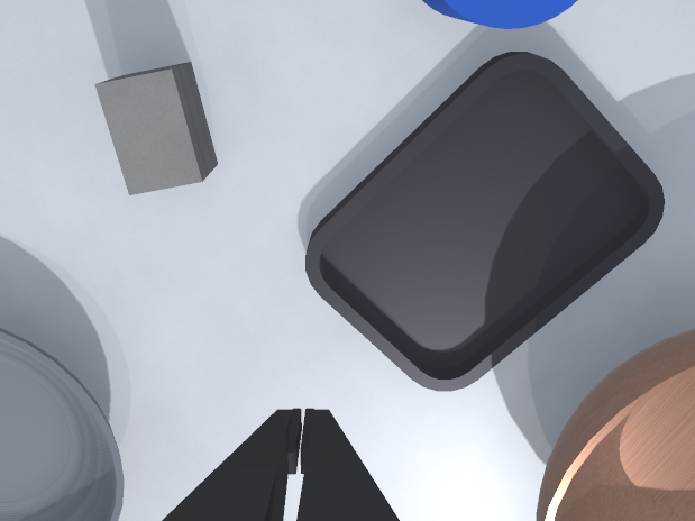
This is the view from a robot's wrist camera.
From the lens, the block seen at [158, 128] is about 238 mm away.
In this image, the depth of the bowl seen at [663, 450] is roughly 307 mm.
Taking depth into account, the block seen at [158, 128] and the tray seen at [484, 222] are 126 mm apart.
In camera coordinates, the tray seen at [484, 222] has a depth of 273 mm.
